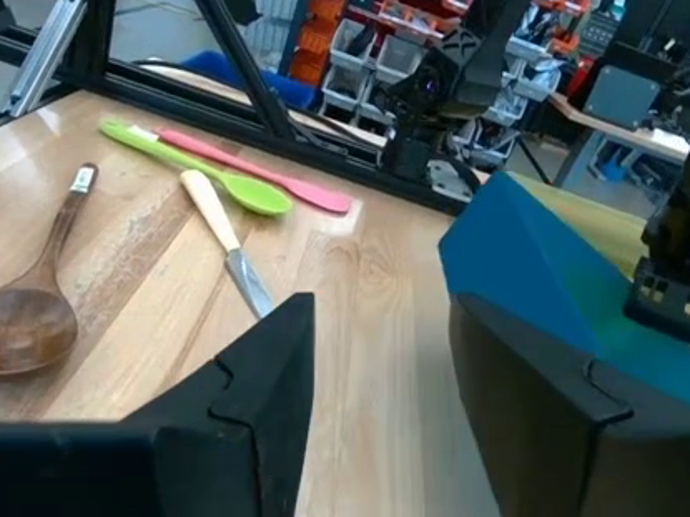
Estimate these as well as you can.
Does reaching the green spoon at pixel (253,193) mean moving the hand left or right?
Answer:
Left
Distance the end effector must still advance to draw level with the wooden spoon at pixel (10,333)?
Answer:
Approximately 12.4 cm
How far away from the fingertips is the red spoon at pixel (335,201)?
Answer:
Approximately 40.4 cm
What lateral correction lines the TCP up with the knife?
Answer:
Left 12.2 cm
Left or right: which way must the jaws travel to line up with the wooden spoon at pixel (10,333)?
Answer:
Left
